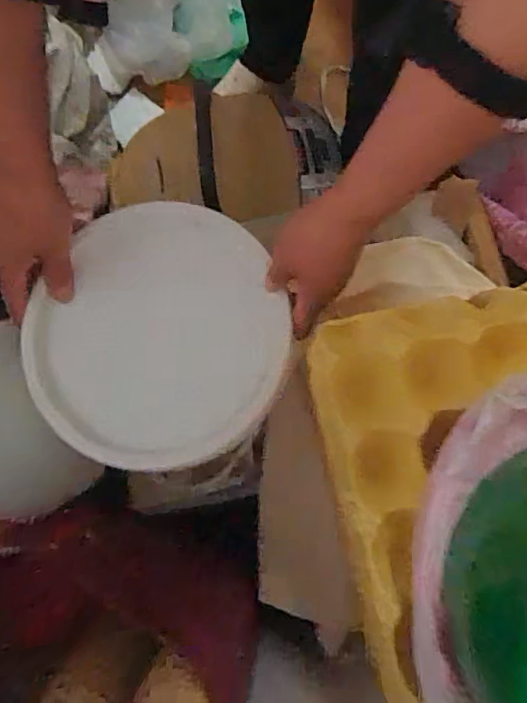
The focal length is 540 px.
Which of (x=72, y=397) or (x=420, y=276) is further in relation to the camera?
(x=420, y=276)

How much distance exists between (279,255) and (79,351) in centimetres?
18.0

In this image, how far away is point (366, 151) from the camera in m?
0.335

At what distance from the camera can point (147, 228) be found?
0.456 metres

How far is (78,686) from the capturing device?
1.577 feet

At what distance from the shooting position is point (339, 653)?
0.596 m

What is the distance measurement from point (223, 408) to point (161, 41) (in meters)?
0.833

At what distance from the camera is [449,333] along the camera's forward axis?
36.0cm

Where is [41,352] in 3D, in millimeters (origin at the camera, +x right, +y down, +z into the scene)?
(-170, -6, 446)

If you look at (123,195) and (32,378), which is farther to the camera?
(123,195)

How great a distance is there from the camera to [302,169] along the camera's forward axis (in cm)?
78.6

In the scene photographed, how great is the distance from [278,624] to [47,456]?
0.922ft

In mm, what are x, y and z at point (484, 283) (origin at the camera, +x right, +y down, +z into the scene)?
(260, -82, 611)

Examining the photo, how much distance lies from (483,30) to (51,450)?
0.479 m

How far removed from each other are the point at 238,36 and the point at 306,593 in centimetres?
93.2

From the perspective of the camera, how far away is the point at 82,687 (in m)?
0.481

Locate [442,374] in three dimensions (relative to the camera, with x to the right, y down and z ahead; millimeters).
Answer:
(119, 12, 359)

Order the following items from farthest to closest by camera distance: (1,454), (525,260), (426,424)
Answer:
(525,260) → (1,454) → (426,424)

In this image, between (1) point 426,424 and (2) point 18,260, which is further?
(2) point 18,260

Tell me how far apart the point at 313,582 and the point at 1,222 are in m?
0.466

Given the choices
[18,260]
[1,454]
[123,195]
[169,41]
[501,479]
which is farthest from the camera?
[169,41]

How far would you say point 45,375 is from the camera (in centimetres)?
44.5

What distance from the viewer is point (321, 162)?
0.792m
